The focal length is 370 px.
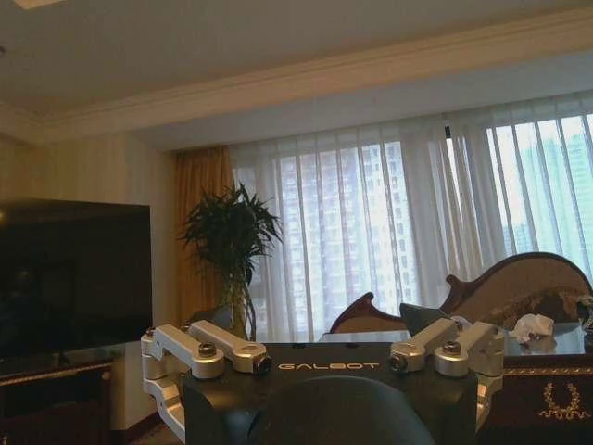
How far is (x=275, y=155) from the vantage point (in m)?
3.44

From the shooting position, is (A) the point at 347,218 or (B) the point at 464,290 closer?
(B) the point at 464,290

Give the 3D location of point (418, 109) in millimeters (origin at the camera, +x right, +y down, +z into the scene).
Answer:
(947, -922, 2861)

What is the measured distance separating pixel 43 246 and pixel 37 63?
112.7 centimetres

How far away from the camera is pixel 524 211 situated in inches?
116.71

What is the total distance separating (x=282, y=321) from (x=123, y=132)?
2.02 metres

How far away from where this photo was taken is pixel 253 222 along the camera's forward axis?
7.983 feet

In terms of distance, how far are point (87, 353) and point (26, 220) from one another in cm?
94.0

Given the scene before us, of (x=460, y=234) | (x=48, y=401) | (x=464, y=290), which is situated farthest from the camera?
(x=460, y=234)

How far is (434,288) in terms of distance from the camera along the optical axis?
3.01 meters

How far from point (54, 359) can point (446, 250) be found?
2868mm

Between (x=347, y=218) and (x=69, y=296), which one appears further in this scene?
(x=347, y=218)

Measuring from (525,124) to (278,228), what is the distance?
2287 millimetres

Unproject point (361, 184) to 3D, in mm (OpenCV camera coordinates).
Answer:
(567, -374, 3243)

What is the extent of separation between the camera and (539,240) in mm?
2912

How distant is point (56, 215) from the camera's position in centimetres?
218.2

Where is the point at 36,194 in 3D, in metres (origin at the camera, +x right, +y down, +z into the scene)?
(-2.030, -0.255, 2.815)

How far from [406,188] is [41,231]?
2676mm

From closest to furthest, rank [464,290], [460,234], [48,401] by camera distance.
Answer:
[48,401] → [464,290] → [460,234]

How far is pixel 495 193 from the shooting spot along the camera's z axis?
3037 mm

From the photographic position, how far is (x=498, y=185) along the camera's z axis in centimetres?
303.5

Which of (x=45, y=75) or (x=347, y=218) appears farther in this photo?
(x=347, y=218)

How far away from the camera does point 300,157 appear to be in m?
3.39
